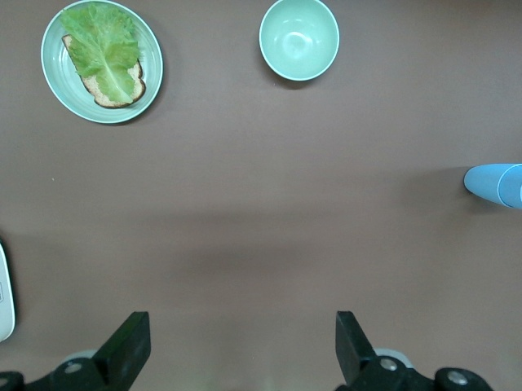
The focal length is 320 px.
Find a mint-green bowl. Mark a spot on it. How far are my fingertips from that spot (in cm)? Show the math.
Where the fingertips would meet: pixel (243, 318), depth ≈ 16.4 cm
Mint-green bowl: pixel (299, 28), depth ≈ 55.3 cm
Forward = object depth - fingertip depth = 55.3 - 16.4 = 38.9 cm
Right of the fingertips ≈ 7.4 cm
Down from the fingertips ≈ -36.2 cm
Straight-line distance = √(forward² + right² + down²) = √(38.9² + 7.4² + (-36.2)²) = 53.7 cm
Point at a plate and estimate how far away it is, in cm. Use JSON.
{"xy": [66, 85], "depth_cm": 54.5}
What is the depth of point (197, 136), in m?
0.591
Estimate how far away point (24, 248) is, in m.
0.607
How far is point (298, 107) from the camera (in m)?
0.595
